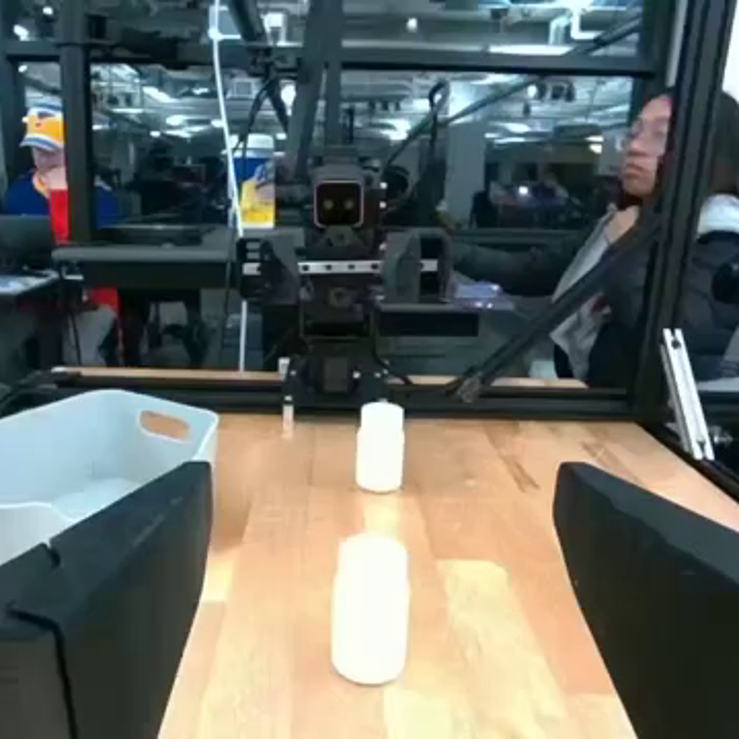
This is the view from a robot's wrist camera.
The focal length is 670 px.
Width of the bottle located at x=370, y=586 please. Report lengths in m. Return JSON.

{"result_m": 0.038}

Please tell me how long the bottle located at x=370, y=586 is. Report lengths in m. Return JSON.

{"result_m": 0.078}

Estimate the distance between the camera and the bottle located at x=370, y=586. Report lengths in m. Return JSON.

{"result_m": 0.335}

